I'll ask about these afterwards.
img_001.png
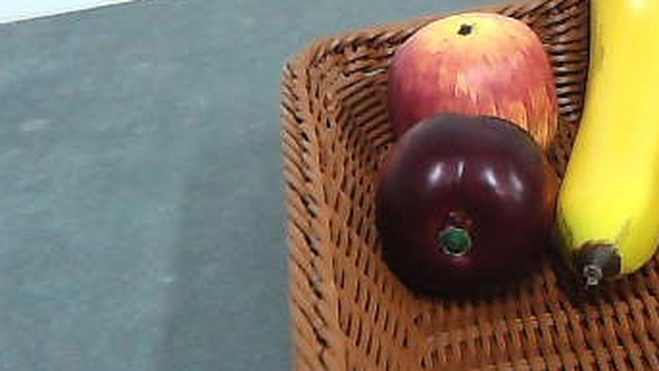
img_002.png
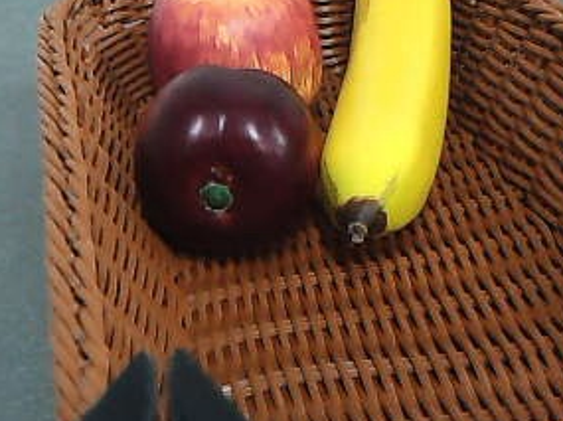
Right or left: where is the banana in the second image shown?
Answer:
right
